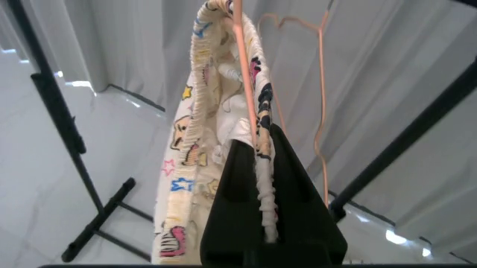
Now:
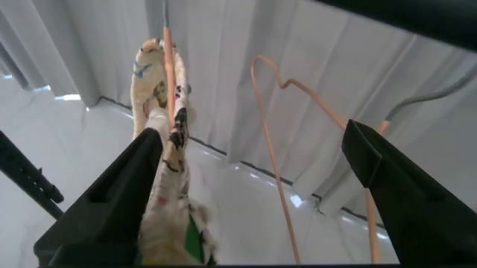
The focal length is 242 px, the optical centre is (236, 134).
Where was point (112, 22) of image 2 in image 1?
[128, 14]
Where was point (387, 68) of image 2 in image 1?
[364, 56]
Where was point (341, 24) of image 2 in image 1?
[326, 18]
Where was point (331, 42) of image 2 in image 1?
[318, 34]
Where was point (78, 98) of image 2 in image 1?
[87, 84]
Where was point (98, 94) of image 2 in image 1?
[107, 82]
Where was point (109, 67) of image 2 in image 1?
[121, 56]
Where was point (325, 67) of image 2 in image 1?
[313, 55]
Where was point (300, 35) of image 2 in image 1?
[293, 27]
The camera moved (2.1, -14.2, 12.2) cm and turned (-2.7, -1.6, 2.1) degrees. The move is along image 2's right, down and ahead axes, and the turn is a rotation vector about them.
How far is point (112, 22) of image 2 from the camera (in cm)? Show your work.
In image 1: (128, 14)
Lens distortion: small
With the camera's turn undone = (128, 14) rotated by (2.7, 1.6, -2.1) degrees = (129, 5)
Shift in x = 129 - 112 = 17 px
Pixels from centre = 129 - 236 = -107 px
Depth = (focal length · move right - pixels from centre · move ahead) / shift = (242 · 2.1 - (-107) · 12.2) / 17 = (508.2 - (-1305.4)) / 17 = 1813.6 / 17 = 106.7 cm
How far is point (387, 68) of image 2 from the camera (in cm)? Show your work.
In image 1: (364, 56)
Lens distortion: small
With the camera's turn undone = (364, 56) rotated by (2.7, 1.6, -2.1) degrees = (372, 37)
Shift in y = 37 - 68 = -31 px
Pixels from centre = 37 - 134 = -97 px
Depth = (focal length · move down - pixels from centre · move ahead) / shift = (242 · (-14.2) - (-97) · 12.2) / (-31) = (-3436.4 - (-1183.4)) / (-31) = -2253 / (-31) = 72.7 cm
